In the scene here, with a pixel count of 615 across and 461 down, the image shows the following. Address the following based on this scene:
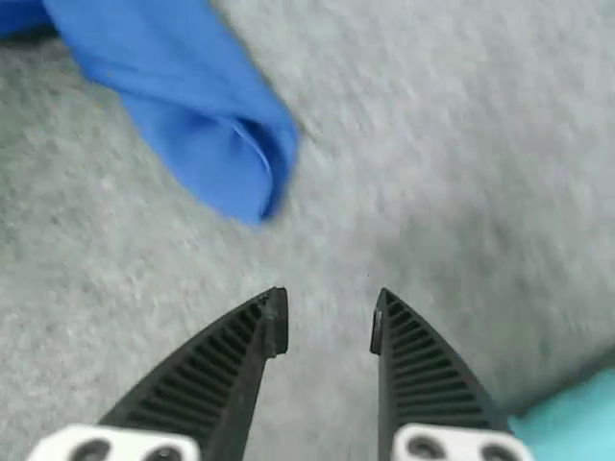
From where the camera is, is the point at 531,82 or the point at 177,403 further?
the point at 531,82

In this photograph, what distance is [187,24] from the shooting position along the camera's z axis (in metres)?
0.220

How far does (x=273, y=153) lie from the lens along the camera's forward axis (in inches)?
9.08

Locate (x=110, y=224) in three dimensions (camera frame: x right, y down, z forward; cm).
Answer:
(-10.6, -0.3, 22.4)

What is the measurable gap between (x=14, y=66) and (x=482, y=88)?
0.245 m

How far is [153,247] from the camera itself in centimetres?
22.8

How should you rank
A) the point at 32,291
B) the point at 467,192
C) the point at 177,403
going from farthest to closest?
the point at 467,192 → the point at 32,291 → the point at 177,403

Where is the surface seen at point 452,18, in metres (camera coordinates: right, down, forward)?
(0.075, -0.118, 0.242)

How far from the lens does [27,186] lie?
0.216m

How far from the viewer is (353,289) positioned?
246 mm

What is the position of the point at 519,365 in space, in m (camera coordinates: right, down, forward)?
(0.123, 0.082, 0.264)

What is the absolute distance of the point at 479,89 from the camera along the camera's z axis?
248 millimetres

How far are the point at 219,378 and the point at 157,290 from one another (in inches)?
5.88

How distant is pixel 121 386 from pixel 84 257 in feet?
0.234

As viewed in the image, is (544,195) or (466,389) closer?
(466,389)

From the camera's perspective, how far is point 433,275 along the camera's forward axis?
25.2 centimetres

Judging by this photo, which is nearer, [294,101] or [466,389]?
[466,389]

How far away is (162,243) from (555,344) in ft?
0.784

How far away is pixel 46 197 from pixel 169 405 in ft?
0.588

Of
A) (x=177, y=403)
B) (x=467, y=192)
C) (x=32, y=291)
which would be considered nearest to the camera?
(x=177, y=403)

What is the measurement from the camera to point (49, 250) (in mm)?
220

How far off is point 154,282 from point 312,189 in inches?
3.85

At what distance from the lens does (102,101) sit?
0.716ft
